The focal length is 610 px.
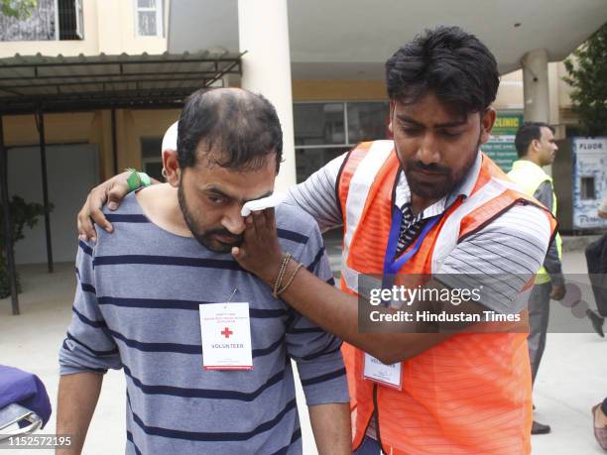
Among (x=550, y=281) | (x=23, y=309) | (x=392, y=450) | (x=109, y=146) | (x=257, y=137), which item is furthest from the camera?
(x=109, y=146)

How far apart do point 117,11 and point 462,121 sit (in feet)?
40.0

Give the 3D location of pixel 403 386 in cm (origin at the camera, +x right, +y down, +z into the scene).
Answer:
(26, 41, 159)

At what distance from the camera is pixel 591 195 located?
1199 centimetres

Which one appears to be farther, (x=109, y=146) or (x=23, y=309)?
(x=109, y=146)

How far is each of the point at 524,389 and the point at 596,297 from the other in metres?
2.33

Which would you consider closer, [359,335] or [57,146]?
[359,335]

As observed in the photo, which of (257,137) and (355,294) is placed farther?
(355,294)

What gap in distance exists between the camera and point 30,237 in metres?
12.6

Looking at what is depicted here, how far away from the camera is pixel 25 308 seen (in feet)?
26.6

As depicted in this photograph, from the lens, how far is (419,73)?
143 cm

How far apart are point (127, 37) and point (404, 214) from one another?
1194 cm

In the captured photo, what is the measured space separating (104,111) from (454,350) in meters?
12.2

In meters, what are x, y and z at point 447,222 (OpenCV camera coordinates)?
(0.35, -0.01, 1.51)

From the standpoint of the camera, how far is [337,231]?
14281 millimetres

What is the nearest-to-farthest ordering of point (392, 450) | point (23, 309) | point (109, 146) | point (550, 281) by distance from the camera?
point (392, 450), point (550, 281), point (23, 309), point (109, 146)

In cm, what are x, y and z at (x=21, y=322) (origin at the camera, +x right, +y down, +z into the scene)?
(-332, 112, 723)

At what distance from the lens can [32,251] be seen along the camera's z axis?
1262 centimetres

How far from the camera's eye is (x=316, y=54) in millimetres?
9953

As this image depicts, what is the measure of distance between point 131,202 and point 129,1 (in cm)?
1205

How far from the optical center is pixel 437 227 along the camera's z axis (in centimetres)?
153

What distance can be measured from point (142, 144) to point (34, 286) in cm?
401

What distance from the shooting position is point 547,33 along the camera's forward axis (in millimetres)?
9922
